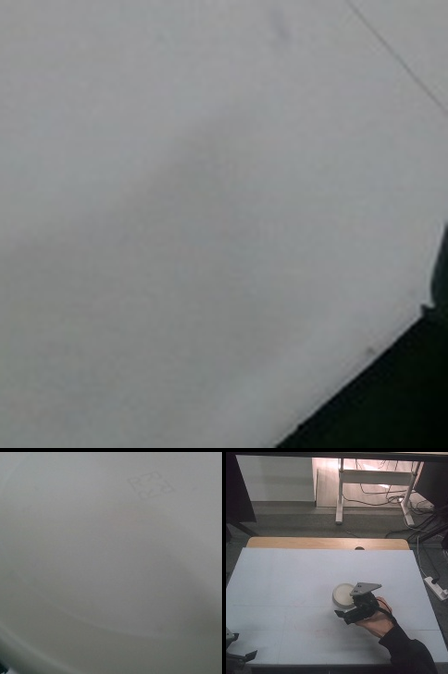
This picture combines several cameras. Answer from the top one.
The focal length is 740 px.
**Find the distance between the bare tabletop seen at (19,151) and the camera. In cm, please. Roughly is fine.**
Its depth is about 13 cm.

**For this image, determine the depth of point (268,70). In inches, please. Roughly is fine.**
6 in or so.

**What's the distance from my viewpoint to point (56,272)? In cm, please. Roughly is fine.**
Approximately 13 cm.

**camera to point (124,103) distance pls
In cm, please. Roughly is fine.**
15 cm from the camera.

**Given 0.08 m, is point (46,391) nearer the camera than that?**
no

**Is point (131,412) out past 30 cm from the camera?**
no

